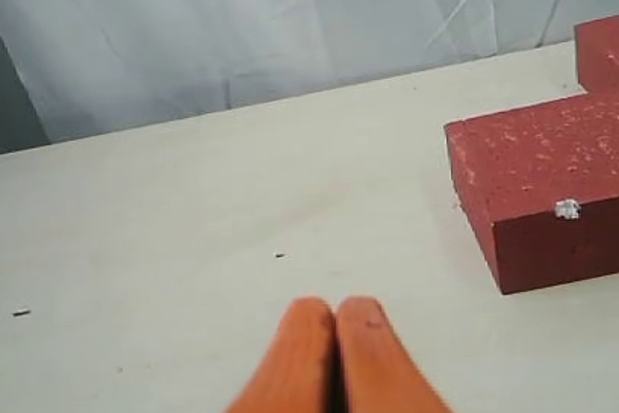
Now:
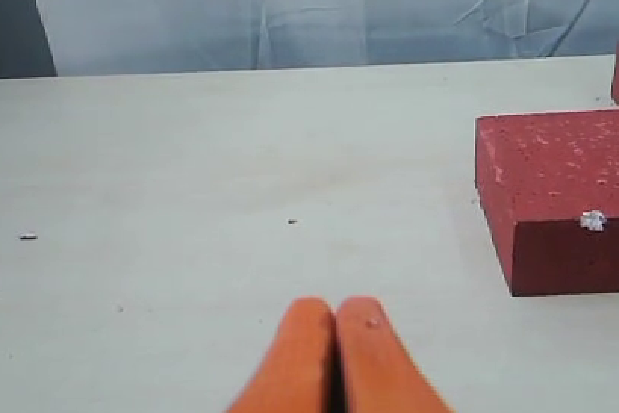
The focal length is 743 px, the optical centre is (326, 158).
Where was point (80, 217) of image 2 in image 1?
[71, 284]
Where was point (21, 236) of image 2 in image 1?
[15, 313]
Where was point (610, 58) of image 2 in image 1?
[570, 44]
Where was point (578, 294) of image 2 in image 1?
[568, 283]
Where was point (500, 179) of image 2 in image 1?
[473, 181]
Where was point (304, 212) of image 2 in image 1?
[290, 244]
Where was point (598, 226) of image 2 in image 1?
[573, 213]
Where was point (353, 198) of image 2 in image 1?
[337, 223]
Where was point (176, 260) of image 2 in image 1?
[169, 313]
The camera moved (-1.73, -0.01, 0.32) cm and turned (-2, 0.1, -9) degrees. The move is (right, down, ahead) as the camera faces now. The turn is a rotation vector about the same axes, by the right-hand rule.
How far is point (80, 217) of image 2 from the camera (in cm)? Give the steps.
Match in image 1: (71, 284)
Lens distortion: small
Corrected for the turn = (71, 284) rotated by (2, -0.1, 9) degrees = (56, 216)
Parallax in x = 56 - 80 = -24 px
Pixels from centre = 56 - 326 = -270 px
Depth = (focal length × move right - pixels from centre × move ahead) / parallax = (743 × (-1.73) - (-270) × 0.32) / (-24) = (-1285.39 - (-86.4)) / (-24) = -1198.99 / (-24) = 50.0 cm
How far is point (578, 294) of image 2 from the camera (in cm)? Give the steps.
Match in image 1: (568, 283)
Lens distortion: small
Corrected for the turn = (568, 283) rotated by (2, -0.1, 9) degrees = (545, 292)
Parallax in x = 545 - 578 = -33 px
Pixels from centre = 545 - 326 = 219 px
Depth = (focal length × move right - pixels from centre × move ahead) / parallax = (743 × (-1.73) - 219 × 0.32) / (-33) = (-1285.39 - 70.08) / (-33) = -1355.47 / (-33) = 41.1 cm
